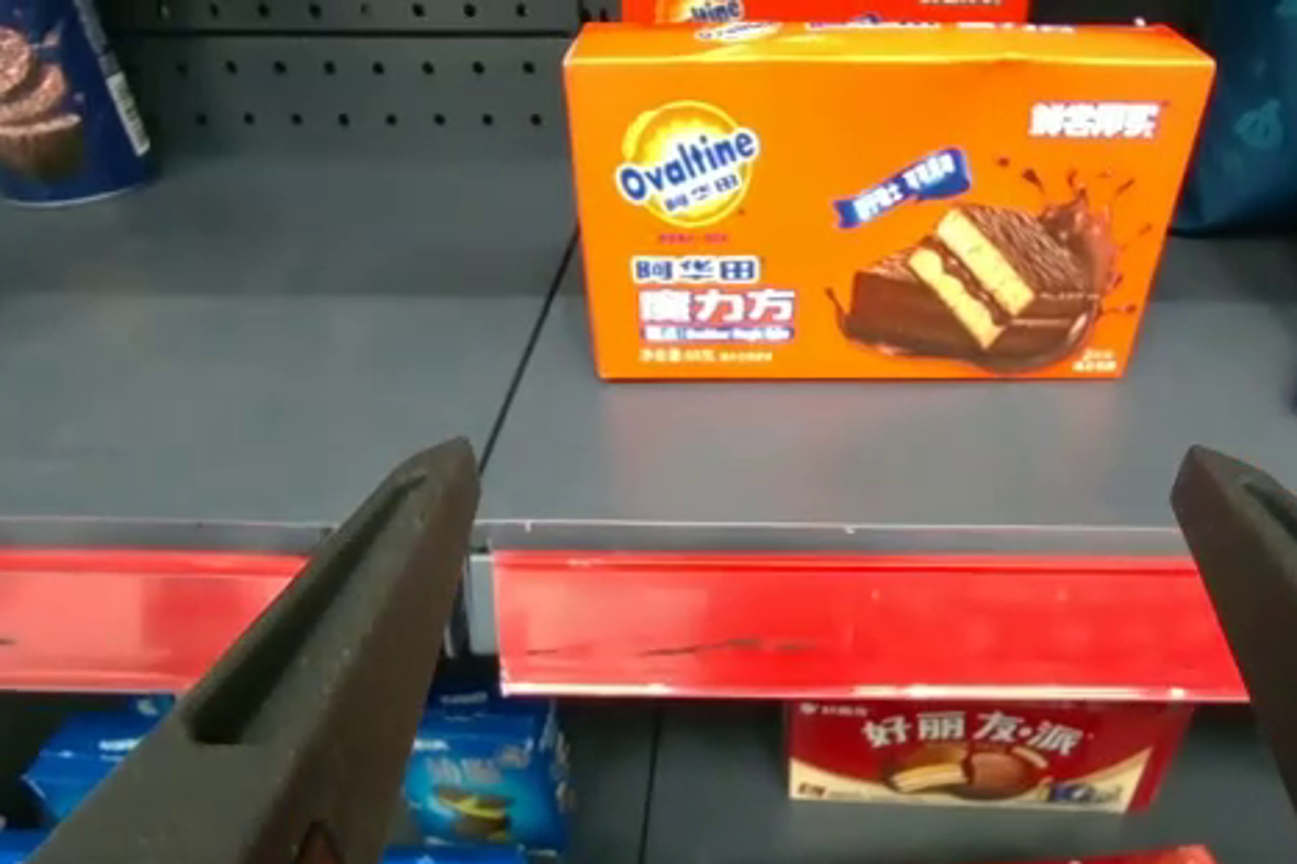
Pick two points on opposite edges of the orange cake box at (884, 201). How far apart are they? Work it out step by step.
True size ≈ 17.8 cm
Opposite edges: (579, 201), (1173, 201)
Apparent size = 1173 − 579 = 594 px
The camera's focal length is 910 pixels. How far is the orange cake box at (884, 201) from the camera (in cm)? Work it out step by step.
Depth = focal length × true size ÷ apparent size = 910 × 17.8 ÷ 594 = 27.3 cm
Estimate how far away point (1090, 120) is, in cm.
25.9
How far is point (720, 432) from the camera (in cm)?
28.4
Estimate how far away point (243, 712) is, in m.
0.079
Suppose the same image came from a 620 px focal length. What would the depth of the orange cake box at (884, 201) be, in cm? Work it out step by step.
Depth = focal length × true size ÷ apparent size = 620 × 17.8 ÷ 594 = 18.6 cm
